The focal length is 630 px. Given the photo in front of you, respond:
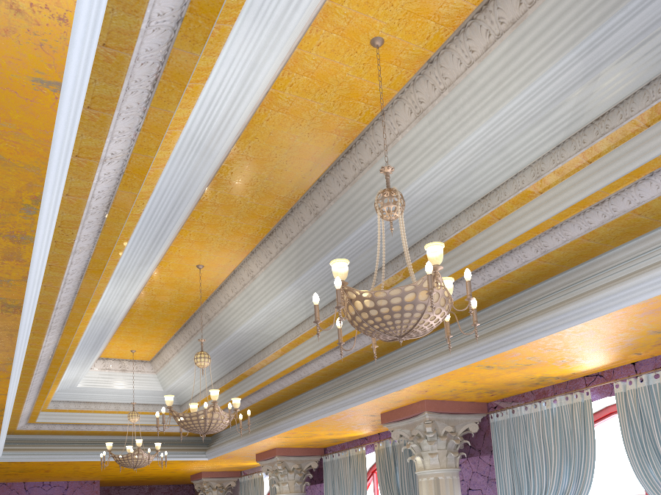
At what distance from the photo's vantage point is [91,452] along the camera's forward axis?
463 inches

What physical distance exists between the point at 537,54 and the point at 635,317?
218 cm

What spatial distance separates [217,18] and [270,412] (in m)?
8.68

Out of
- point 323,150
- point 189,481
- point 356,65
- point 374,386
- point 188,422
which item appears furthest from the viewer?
point 189,481

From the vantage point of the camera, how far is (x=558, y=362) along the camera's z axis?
20.8ft

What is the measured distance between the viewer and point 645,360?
6433 mm

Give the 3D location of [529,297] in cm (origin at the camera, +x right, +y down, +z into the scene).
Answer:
(186, 45, 595)

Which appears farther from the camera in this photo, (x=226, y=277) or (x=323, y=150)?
(x=226, y=277)

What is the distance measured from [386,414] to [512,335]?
3325 mm

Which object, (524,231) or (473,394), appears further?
(473,394)

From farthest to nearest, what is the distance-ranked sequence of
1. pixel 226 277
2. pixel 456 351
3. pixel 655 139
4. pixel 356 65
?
pixel 226 277 → pixel 456 351 → pixel 356 65 → pixel 655 139

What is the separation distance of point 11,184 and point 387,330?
6.84ft

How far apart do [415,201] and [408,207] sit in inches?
4.3

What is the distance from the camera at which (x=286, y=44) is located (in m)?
4.05

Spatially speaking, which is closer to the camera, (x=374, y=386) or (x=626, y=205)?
(x=626, y=205)

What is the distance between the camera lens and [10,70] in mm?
2218

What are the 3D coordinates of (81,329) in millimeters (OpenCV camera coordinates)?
(-2826, 914, 7201)

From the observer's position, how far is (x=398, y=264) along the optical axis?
623cm

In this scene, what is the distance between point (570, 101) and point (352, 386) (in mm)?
4704

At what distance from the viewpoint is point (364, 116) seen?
5.47 metres

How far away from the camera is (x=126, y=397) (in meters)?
11.8

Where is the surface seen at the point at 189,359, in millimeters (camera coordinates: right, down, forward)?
(-2329, 1804, 10306)

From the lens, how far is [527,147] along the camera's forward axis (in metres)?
4.86
